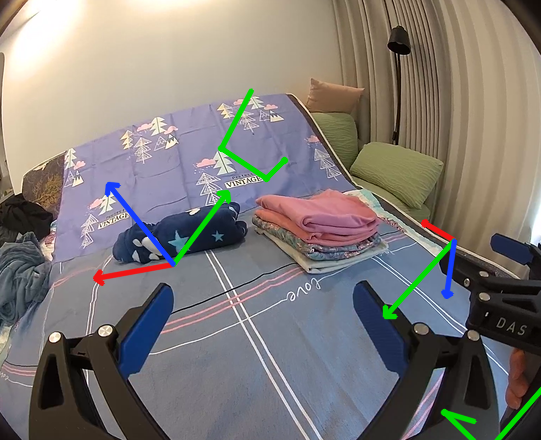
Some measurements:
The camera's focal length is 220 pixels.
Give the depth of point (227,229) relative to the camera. It's roughly 19.5in from the lens.
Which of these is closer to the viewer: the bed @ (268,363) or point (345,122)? The bed @ (268,363), I think.
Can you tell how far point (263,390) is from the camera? About 7.9in from the camera.
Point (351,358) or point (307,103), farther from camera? My answer is point (307,103).
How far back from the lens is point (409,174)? Looks like 34.9in.
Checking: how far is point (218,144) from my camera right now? It's 39.5in away.
